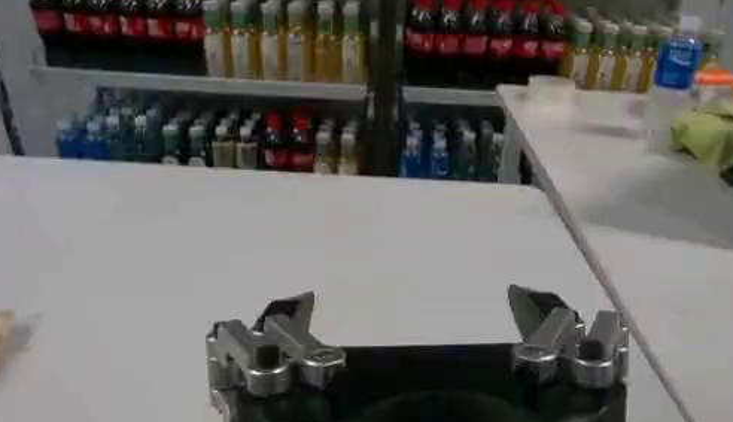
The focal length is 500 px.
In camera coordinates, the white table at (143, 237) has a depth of 0.49 meters.
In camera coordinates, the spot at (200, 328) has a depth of 0.38 meters.
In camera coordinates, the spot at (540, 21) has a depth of 1.26 meters.
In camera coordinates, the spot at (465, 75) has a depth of 1.33 meters.
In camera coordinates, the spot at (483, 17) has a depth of 1.26 meters.
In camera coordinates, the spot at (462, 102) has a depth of 1.32 meters.
